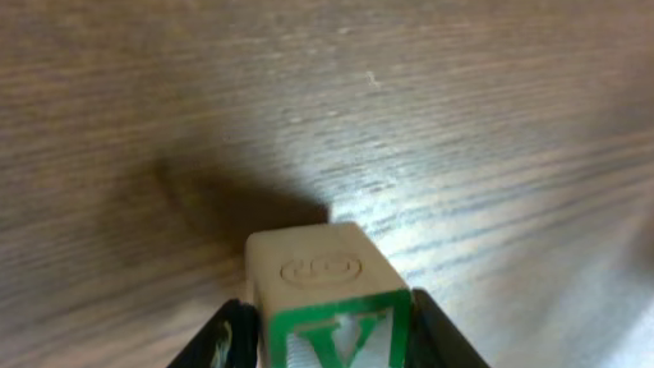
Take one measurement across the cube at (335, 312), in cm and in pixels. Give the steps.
True size: about 2.8 cm
Endpoints: (262, 322), (409, 303)
Size in pixels = sqrt((409 - 262)^2 + (322 - 303)^2) = 148 px
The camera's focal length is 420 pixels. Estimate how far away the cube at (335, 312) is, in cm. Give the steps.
Depth = focal length * true size / size in pixels = 420 * 2.8 / 148 = 7.9 cm
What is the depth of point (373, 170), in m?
0.117
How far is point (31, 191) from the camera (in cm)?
7.7
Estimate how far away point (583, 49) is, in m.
0.146
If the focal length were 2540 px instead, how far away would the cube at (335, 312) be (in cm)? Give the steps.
Depth = focal length * true size / size in pixels = 2540 * 2.8 / 148 = 48.1 cm
